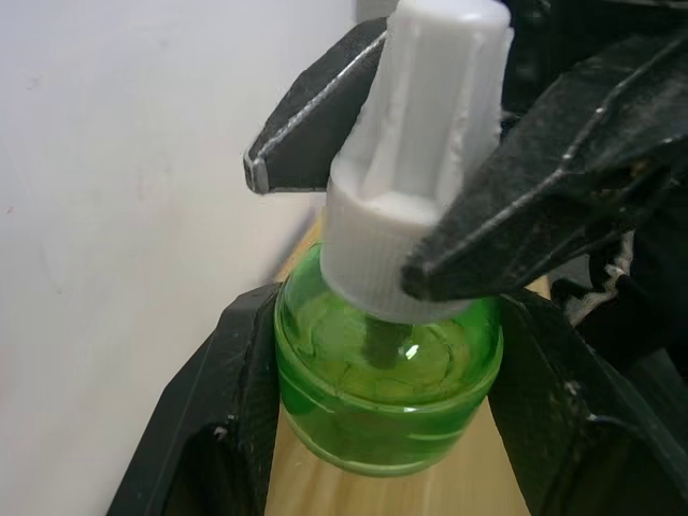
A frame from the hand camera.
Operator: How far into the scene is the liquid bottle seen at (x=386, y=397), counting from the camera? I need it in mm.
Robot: 66 millimeters
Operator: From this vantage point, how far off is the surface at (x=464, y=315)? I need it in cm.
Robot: 7 centimeters
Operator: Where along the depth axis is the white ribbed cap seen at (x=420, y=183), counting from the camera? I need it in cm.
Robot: 6 centimeters
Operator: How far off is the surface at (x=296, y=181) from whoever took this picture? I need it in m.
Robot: 0.07 meters
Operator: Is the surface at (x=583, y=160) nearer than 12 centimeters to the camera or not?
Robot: Yes
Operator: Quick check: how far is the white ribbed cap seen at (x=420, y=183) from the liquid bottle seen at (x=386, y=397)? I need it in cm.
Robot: 3 centimeters
